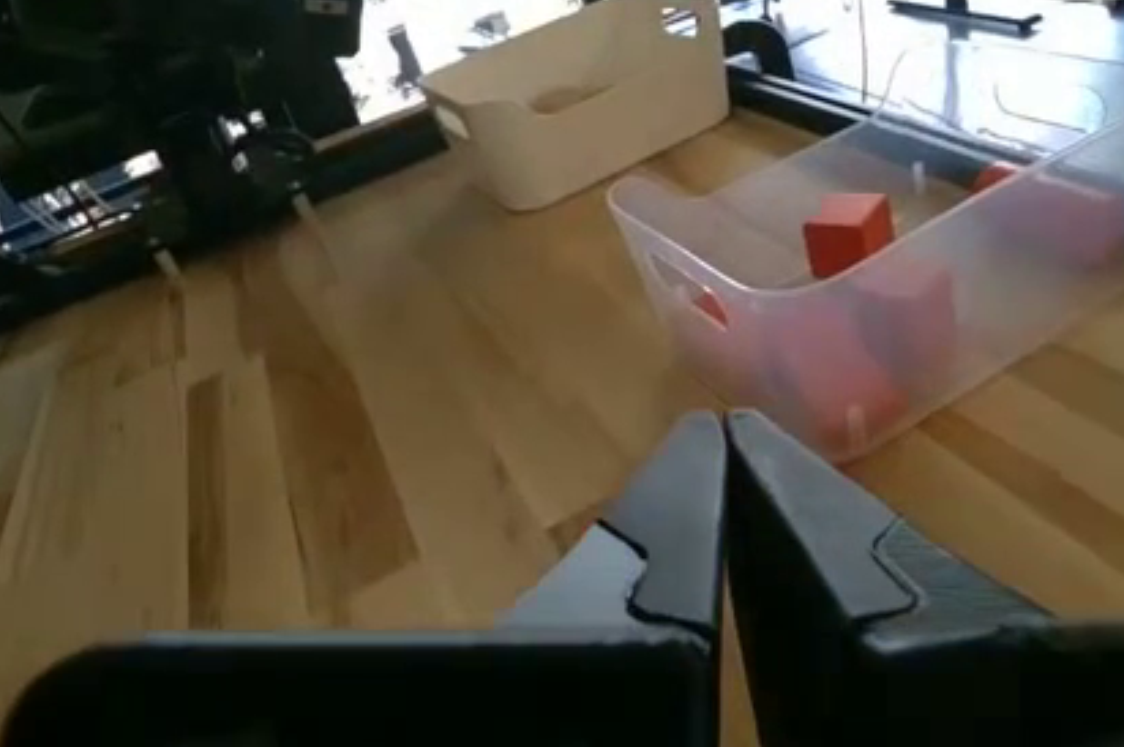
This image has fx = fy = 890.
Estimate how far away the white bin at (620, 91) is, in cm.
62.5
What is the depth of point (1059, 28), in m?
3.272
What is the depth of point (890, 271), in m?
0.294
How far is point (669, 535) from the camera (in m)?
0.072
